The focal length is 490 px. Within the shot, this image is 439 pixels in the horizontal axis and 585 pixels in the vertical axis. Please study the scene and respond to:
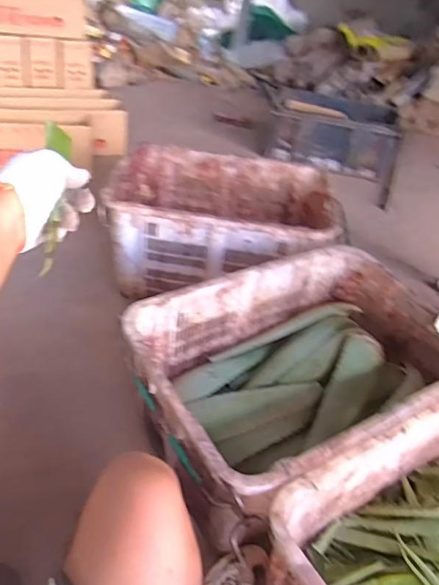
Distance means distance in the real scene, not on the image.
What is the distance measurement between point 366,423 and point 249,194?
1123mm

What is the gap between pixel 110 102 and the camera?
248.5 centimetres

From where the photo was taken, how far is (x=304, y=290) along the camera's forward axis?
134.1cm

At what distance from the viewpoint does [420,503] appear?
94.3 cm

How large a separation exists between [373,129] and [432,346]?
1.794 m

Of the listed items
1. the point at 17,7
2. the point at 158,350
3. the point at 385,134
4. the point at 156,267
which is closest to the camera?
the point at 158,350

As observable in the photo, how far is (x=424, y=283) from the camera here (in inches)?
80.16

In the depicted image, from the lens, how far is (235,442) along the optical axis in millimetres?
1056

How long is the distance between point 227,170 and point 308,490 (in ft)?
4.188

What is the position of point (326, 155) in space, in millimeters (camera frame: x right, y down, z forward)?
(579, -737, 2732)

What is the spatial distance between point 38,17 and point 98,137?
0.612 m

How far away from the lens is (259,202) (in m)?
1.836

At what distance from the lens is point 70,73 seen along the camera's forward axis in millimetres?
2551

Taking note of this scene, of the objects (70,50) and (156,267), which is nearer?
(156,267)

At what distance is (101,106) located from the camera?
2441 millimetres

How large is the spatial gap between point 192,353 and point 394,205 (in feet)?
5.924

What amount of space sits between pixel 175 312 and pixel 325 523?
53.0 cm

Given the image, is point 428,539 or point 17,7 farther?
point 17,7

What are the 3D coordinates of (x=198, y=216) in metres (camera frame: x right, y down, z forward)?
(-0.059, -0.209, 1.386)

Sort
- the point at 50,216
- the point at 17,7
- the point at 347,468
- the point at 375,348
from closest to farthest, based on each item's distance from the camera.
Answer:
the point at 50,216 → the point at 347,468 → the point at 375,348 → the point at 17,7

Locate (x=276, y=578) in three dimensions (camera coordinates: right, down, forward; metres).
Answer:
(0.092, 0.461, 0.766)

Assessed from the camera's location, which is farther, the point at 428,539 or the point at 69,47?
the point at 69,47

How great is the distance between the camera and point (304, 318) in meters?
1.346
